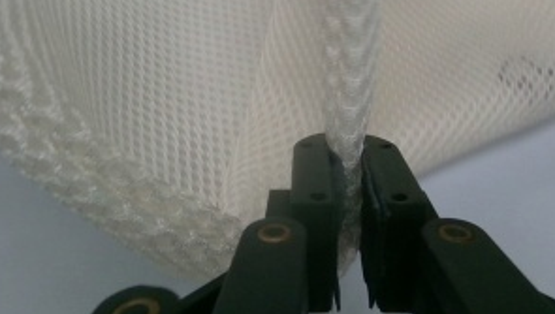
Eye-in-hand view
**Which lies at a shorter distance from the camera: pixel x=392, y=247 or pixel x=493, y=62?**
pixel x=392, y=247

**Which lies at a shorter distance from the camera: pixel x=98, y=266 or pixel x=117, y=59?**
pixel x=98, y=266

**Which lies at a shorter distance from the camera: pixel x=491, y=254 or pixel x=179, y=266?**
pixel x=491, y=254

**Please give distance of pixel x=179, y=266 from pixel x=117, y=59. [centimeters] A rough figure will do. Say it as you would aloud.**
nine centimetres

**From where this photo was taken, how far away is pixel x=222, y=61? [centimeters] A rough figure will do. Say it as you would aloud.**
sixteen centimetres

